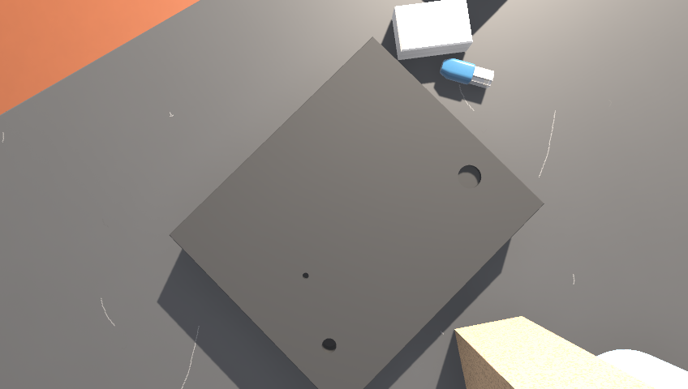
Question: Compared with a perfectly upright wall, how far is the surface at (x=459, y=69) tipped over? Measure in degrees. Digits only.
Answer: 89

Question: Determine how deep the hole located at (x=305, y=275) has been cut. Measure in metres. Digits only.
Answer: 0.005

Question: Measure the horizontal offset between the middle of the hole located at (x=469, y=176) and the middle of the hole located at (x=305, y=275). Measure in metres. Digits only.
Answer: 0.126

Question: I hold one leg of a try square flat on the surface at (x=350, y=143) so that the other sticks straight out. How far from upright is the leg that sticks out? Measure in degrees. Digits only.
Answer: 0

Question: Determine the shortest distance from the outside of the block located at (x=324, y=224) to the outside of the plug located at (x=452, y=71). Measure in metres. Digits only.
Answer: 0.028

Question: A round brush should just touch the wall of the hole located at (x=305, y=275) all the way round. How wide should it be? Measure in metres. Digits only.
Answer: 0.004

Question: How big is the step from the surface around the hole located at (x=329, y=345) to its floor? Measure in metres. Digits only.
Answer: 0.014

